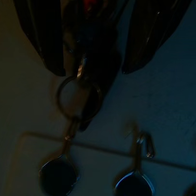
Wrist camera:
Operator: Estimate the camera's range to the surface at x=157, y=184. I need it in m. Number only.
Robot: 0.119
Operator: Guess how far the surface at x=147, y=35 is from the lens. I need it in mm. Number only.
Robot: 79
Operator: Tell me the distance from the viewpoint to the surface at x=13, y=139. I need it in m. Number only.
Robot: 0.117
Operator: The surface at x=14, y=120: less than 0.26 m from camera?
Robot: Yes
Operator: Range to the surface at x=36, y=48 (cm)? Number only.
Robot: 9.5
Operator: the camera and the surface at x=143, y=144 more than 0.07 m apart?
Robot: Yes
